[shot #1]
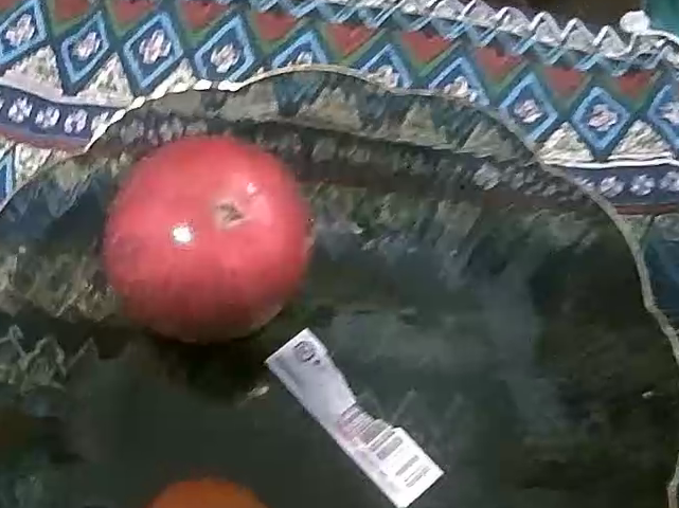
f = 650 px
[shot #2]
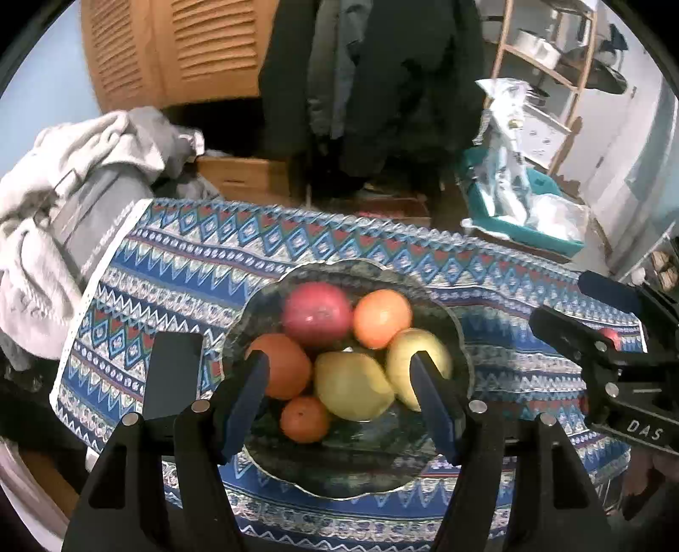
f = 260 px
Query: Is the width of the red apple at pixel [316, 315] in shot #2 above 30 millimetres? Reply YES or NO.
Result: YES
